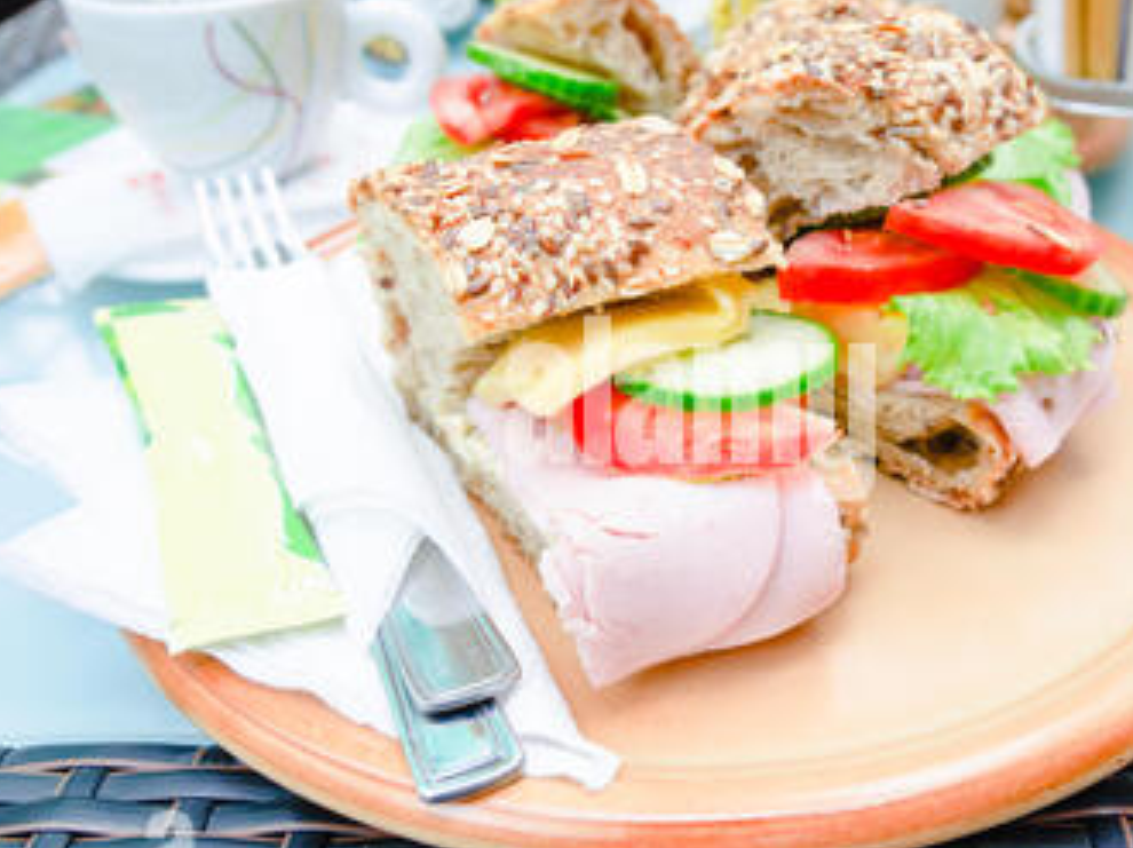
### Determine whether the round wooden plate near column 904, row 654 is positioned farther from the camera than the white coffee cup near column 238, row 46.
No.

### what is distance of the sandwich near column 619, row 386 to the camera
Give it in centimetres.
36.1

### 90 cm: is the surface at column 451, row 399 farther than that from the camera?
No.

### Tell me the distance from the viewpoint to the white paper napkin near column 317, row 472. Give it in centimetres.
37.5

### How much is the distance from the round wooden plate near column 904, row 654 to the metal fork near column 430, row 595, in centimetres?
10.7

